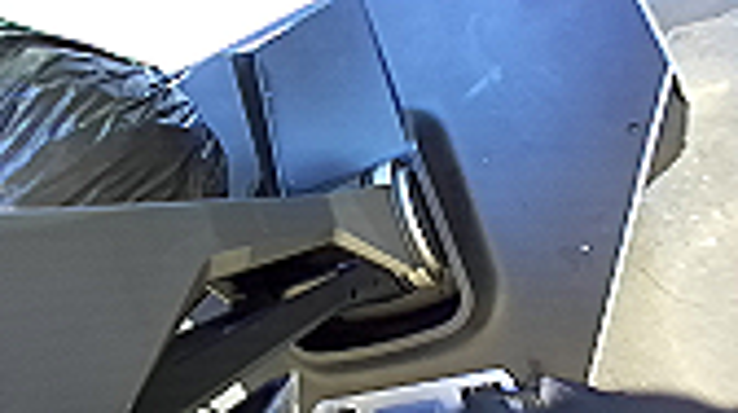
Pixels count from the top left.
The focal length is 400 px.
<question>Give the depth of the surface at (419, 142) relative to the camera. Report lengths in centimeters.</question>
<answer>About 40 cm.</answer>
<question>Give the 3D distance separating the surface at (432, 28) and the trash bag at pixel (98, 125). Report lengths in centimeters.</question>
<answer>About 32 cm.</answer>
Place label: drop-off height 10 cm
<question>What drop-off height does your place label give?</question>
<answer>The label gives a drop-off height of 10 cm.</answer>
<question>Which of the two, the surface at (432, 28) or the trash bag at pixel (98, 125), is further from the camera?</question>
<answer>The surface at (432, 28).</answer>
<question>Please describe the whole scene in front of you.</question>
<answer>The view is blurry and tilted, with angular grey parts reaching in from the left towards a dark recess in a large bluish-grey panel. Shiny, wrinkled black plastic sits at the upper left against a bright white background. A pale, sunlit surface shows along the right side.</answer>
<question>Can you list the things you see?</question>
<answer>I see a crumpled black plastic bag, grey and bluish panels, a dark recess with a rounded corner, and a pale speckled surface.</answer>
